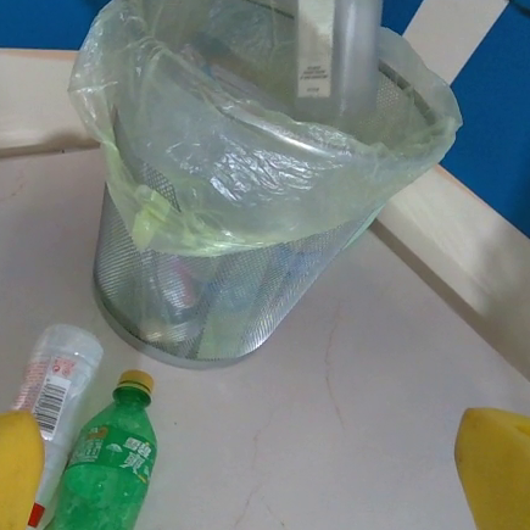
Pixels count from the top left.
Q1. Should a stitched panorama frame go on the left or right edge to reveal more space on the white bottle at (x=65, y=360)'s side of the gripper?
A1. left

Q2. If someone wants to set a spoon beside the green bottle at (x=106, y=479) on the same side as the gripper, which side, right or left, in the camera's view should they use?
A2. right

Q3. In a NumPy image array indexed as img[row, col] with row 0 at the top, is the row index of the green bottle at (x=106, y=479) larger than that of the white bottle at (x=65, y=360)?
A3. yes

